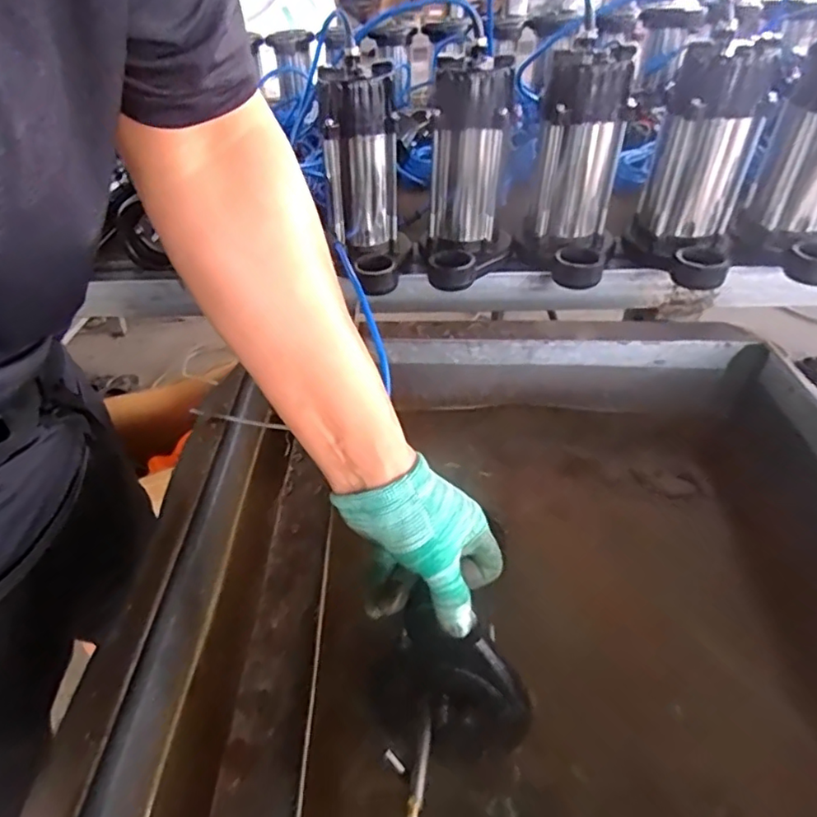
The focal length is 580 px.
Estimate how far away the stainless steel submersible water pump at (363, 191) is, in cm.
68.9
